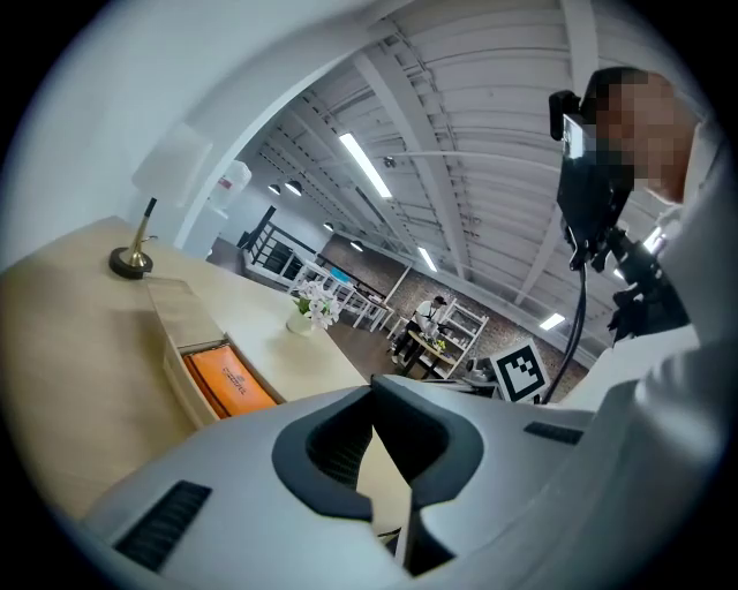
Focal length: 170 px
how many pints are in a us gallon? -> there are 8 pints in a us gallon.
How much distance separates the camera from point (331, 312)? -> 0.64 m
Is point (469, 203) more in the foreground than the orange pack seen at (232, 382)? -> no
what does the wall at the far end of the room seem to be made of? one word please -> brick
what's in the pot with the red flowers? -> the flowers are actually white
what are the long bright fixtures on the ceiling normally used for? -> lighting up the room
